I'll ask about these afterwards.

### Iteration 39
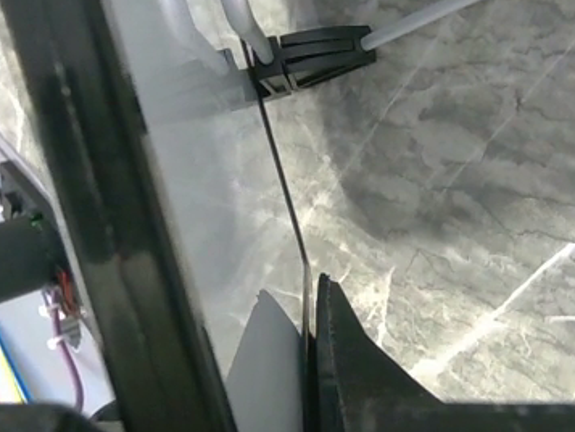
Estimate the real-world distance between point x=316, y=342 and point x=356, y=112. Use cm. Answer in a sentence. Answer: The segment joining point x=316, y=342 and point x=356, y=112 has a length of 14.7 cm.
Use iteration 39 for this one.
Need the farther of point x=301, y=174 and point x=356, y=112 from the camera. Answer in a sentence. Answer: Comparing how far point x=301, y=174 and point x=356, y=112 are from the camera, the farther is point x=301, y=174.

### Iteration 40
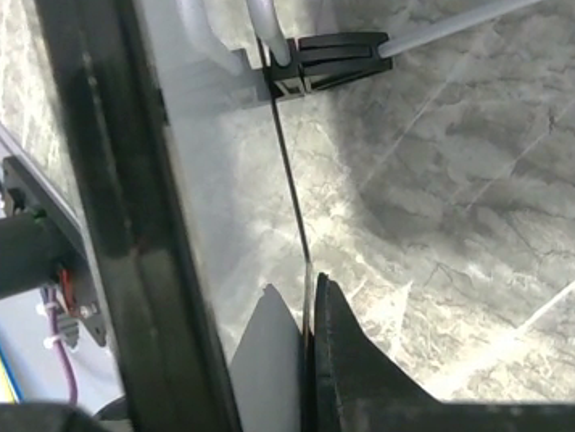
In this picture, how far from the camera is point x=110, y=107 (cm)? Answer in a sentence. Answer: Point x=110, y=107 has a depth from the camera of 4.4 cm.
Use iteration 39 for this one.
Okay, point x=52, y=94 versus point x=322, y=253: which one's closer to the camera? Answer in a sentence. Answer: Comparing how far point x=52, y=94 and point x=322, y=253 are from the camera, the nearer is point x=52, y=94.
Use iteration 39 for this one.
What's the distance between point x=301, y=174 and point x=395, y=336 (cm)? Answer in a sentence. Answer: A string stretched from point x=301, y=174 to point x=395, y=336 would measure 7.7 cm.
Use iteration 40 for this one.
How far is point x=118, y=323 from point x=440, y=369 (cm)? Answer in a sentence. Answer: The straight-line distance between point x=118, y=323 and point x=440, y=369 is 21.2 cm.
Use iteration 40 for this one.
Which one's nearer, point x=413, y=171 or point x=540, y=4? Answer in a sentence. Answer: Weighing point x=413, y=171 against point x=540, y=4 for camera distance, the nearer is point x=540, y=4.
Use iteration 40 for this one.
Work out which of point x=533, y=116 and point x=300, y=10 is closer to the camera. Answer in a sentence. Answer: From the camera's viewpoint, the closer of point x=533, y=116 and point x=300, y=10 is point x=533, y=116.
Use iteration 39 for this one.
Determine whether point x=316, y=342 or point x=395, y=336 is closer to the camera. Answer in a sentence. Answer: Of point x=316, y=342 and point x=395, y=336, the one in front from the camera's view is point x=316, y=342.
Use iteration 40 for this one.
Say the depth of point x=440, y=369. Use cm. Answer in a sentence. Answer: Looking through the camera, point x=440, y=369 is about 23.9 cm away.
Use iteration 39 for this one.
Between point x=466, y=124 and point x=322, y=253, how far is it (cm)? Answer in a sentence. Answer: A string stretched from point x=322, y=253 to point x=466, y=124 would measure 9.7 cm.
